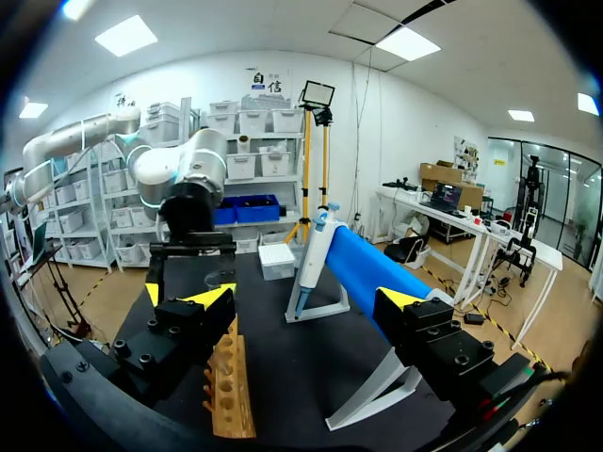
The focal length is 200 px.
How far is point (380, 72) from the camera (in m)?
2.250
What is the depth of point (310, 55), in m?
1.961
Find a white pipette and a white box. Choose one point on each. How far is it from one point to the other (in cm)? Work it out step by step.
White pipette: pixel (316, 252), depth ≈ 30.3 cm
White box: pixel (278, 261), depth ≈ 60.3 cm
Offset in the image plane ≈ 12.6 cm
Depth offset = 60.3 - 30.3 = 30.0 cm
Distance = √(offset in the image plane² + depth offset²) = √(12.6² + 30.0²) = 32.5 cm
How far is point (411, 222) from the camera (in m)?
2.605
